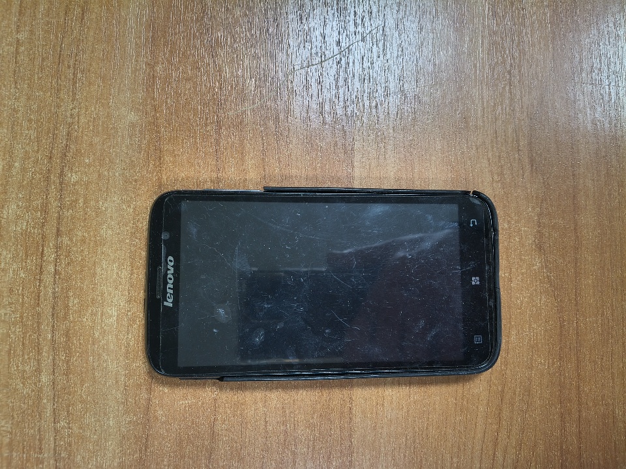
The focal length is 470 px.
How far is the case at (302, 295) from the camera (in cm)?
20.7
